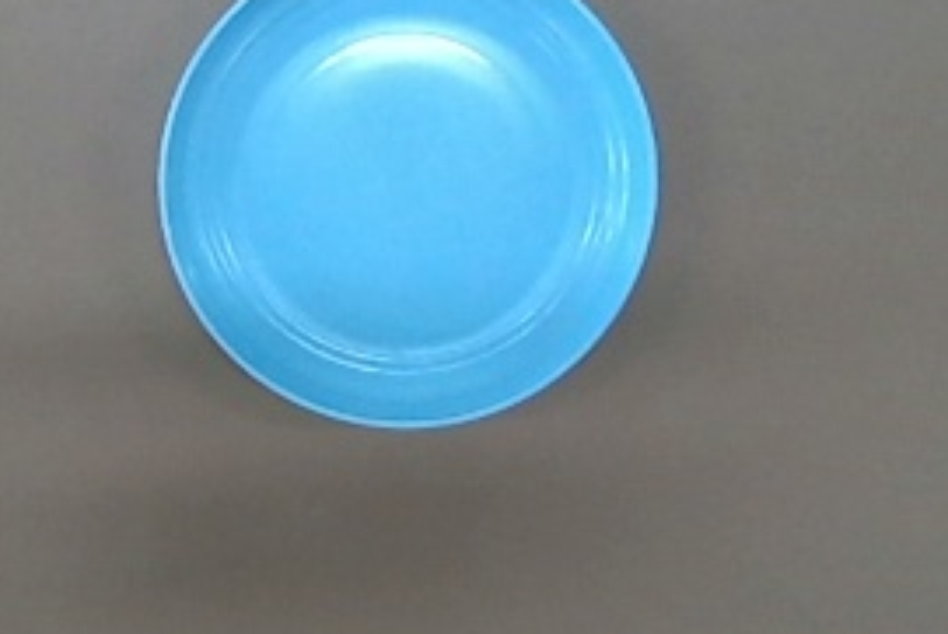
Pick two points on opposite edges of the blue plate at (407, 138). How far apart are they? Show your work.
True size ≈ 19.6 cm
Opposite edges: (159, 180), (655, 180)
Size in the image = 655 − 159 = 496 px
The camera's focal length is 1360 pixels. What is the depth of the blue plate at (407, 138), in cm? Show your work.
Distance = focal length × true size ÷ size in the image = 1360 × 19.6 ÷ 496 = 53.7 cm
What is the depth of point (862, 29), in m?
0.547
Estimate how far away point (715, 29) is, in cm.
54.8
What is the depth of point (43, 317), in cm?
57.2
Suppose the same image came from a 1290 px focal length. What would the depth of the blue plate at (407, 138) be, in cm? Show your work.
Distance = focal length × true size ÷ size in the image = 1290 × 19.6 ÷ 496 = 51.0 cm
